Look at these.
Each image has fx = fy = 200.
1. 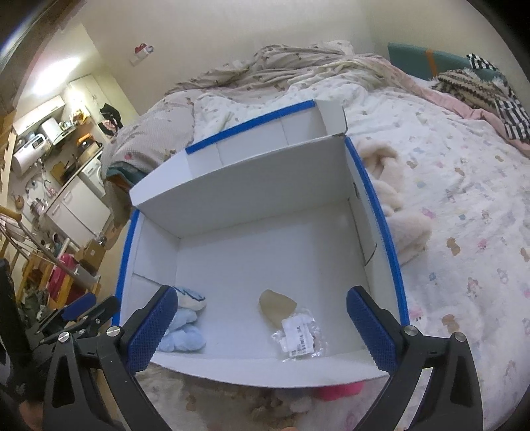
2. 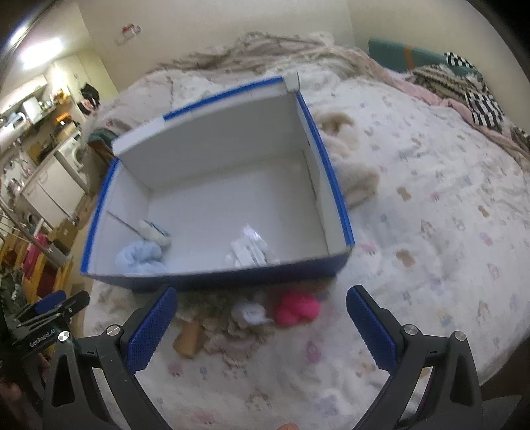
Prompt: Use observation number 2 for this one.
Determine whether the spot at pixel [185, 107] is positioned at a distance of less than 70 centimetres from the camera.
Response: yep

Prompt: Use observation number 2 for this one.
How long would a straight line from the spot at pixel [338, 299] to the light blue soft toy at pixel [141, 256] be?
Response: around 27.1 centimetres

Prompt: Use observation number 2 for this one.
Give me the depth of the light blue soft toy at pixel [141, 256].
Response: around 25.7 centimetres

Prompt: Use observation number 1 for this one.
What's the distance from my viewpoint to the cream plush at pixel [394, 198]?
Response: around 24.8 centimetres

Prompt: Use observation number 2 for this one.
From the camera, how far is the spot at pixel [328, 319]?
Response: around 20.5 centimetres

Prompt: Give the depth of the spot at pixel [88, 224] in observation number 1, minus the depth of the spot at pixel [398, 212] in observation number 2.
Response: 161.6 centimetres

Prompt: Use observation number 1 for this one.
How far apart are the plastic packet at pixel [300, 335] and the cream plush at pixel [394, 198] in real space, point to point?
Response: around 22.6 centimetres

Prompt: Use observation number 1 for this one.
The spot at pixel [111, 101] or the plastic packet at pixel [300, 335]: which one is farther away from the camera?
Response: the spot at pixel [111, 101]

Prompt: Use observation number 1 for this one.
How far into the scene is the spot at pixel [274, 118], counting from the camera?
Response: around 40.2 centimetres

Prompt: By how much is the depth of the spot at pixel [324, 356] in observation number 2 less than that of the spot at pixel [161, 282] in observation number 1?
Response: 13.4 centimetres

